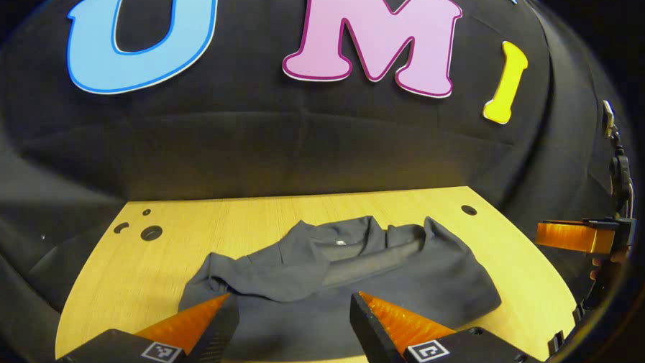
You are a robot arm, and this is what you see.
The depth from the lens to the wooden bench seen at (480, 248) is 44.7 centimeters.
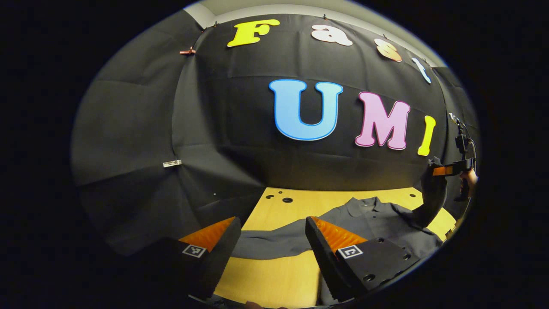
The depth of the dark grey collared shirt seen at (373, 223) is 39.9 centimeters.
